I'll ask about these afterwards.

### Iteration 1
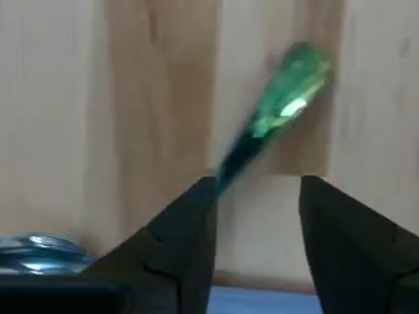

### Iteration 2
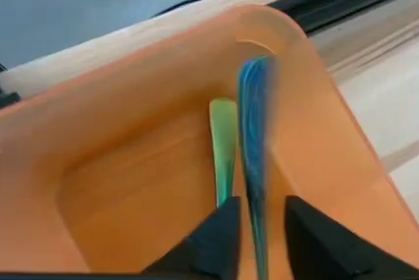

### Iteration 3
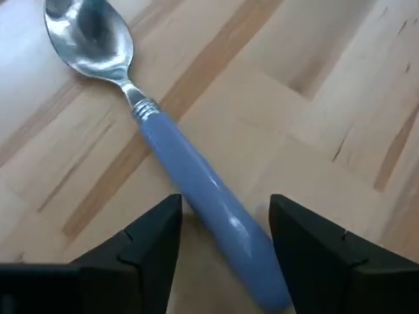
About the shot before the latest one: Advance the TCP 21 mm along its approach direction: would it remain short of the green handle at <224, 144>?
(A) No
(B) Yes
B
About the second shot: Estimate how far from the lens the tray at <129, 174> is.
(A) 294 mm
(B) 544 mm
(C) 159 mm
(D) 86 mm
C
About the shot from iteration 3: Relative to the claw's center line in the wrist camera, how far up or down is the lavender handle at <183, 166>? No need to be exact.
up by 16 mm
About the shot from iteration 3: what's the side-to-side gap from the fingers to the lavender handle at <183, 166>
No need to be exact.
left by 18 mm
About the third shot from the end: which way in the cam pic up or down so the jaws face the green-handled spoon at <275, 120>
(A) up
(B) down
A
